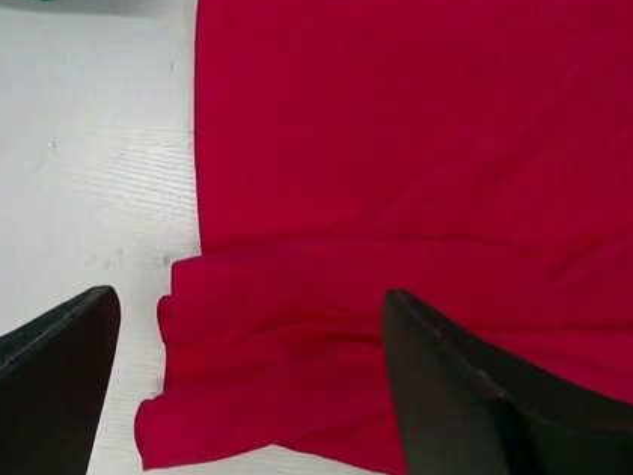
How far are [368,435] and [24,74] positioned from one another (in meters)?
0.314

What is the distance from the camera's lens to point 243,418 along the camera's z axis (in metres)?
0.339

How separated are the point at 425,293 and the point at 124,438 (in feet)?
0.688

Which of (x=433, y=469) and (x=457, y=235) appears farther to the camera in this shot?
(x=457, y=235)

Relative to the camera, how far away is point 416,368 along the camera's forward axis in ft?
0.397

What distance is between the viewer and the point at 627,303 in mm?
374

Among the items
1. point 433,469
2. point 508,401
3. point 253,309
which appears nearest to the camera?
point 508,401

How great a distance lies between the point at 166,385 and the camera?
36.5 cm

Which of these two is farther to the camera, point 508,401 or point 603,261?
point 603,261

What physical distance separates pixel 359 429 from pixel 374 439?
0.012m

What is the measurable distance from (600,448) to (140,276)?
0.337 metres

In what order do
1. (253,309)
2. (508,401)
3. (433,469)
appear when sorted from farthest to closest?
(253,309) > (433,469) > (508,401)

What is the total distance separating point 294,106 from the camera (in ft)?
1.194

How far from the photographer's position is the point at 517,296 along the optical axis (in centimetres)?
36.5

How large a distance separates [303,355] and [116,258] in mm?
132

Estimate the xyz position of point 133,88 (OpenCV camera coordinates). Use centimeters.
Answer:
(-11.6, -9.4, 36.3)

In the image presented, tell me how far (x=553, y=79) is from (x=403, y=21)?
0.098 metres

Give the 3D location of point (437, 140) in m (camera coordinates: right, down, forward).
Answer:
(0.073, -0.059, 0.366)

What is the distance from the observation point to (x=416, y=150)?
365 mm

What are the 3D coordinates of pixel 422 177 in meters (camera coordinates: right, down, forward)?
(0.064, -0.037, 0.365)

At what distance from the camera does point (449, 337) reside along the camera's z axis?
11.1cm

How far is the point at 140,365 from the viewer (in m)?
0.367
